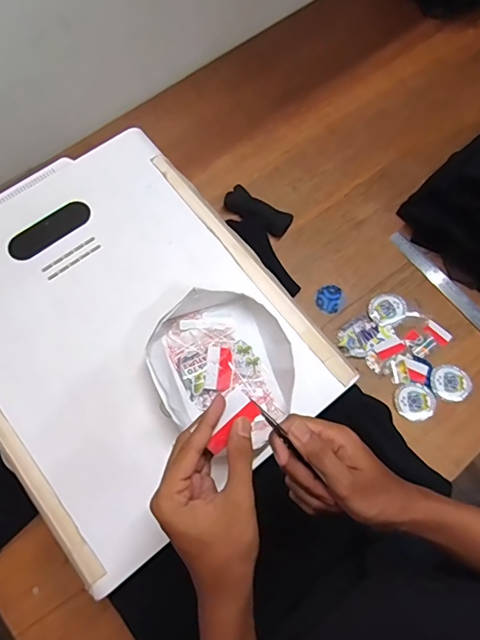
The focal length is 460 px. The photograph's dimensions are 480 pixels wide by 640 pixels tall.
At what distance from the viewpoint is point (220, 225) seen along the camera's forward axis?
0.657 m

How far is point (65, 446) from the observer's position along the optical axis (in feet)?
1.816

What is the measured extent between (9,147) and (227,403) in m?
1.037

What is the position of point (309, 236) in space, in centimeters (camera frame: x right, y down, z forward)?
(12.7, -15.2, 83.6)

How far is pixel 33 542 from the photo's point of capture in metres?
0.674

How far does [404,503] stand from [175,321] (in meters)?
0.338

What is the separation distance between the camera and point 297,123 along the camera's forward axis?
0.932 m

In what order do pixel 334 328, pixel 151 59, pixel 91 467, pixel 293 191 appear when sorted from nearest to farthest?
pixel 91 467, pixel 334 328, pixel 293 191, pixel 151 59

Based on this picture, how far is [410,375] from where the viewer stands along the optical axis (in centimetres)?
76.6

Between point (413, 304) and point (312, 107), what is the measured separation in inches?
18.11

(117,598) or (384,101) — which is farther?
(384,101)

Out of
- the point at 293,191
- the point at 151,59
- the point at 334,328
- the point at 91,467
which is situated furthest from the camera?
the point at 151,59

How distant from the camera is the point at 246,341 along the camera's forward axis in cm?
59.4

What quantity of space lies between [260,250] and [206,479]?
0.505m

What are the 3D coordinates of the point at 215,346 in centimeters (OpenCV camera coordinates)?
(-3.1, 3.4, 58.4)

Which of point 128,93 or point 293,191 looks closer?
point 293,191

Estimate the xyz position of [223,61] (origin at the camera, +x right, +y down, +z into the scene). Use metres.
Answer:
(-0.036, -0.560, 1.000)

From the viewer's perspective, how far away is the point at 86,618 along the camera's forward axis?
63.8 centimetres

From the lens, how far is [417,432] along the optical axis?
72.7 centimetres

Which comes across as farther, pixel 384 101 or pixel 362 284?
pixel 384 101

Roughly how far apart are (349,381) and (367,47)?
31.32 inches

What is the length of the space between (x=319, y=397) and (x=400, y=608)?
23.8cm

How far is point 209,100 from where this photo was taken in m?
0.946
